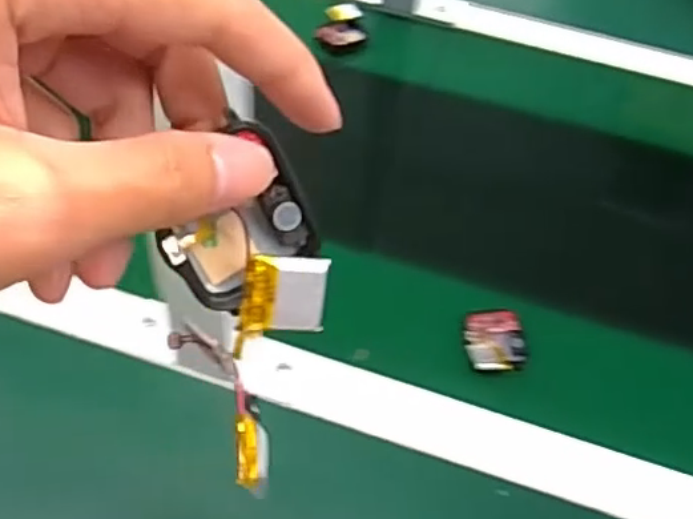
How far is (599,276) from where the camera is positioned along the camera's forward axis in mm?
1260

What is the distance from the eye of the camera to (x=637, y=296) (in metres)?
1.22

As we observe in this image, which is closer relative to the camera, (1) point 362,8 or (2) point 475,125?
(1) point 362,8

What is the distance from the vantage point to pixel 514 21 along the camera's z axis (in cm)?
74.6

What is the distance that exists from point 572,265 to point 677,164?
256 mm

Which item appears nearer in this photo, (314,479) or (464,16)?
(314,479)

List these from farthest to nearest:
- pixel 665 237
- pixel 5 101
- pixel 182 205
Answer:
pixel 665 237 → pixel 182 205 → pixel 5 101

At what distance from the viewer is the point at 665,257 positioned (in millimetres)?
1161

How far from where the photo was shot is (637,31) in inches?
37.31

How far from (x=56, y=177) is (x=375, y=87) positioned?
0.72m

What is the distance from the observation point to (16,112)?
15.1 centimetres

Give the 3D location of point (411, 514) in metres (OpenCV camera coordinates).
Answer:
(0.052, 0.201, 0.610)

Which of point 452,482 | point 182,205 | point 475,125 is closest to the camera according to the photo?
point 182,205

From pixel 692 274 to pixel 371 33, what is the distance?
67.4cm

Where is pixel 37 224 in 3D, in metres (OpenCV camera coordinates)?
(-0.056, -0.006, 0.141)

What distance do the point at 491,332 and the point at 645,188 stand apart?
75.1 cm

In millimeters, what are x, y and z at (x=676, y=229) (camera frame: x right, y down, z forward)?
(483, -44, 1131)

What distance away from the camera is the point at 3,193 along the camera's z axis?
0.451ft

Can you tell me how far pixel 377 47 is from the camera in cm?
74.3

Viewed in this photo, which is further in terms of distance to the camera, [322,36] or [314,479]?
[322,36]

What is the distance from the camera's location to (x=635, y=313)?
1231 millimetres

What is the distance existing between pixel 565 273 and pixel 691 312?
21.1 centimetres

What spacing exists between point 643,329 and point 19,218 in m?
1.21
